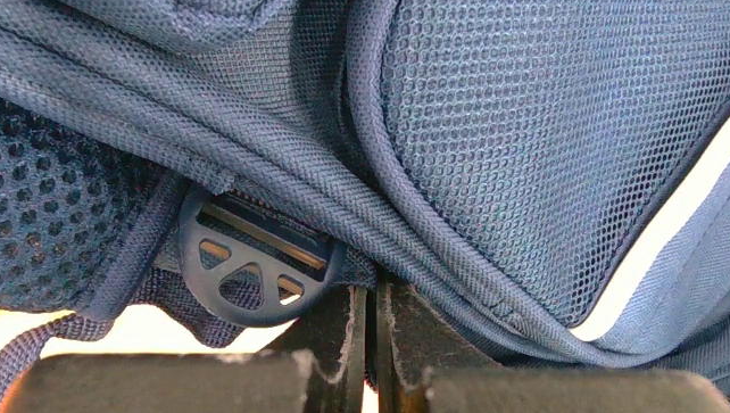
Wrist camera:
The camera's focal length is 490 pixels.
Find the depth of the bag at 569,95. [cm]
11.0
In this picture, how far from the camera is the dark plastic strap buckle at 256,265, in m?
0.105
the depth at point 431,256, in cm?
10.9
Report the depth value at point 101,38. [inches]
3.1
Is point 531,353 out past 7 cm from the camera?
yes
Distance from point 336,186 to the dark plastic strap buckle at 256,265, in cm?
2.6
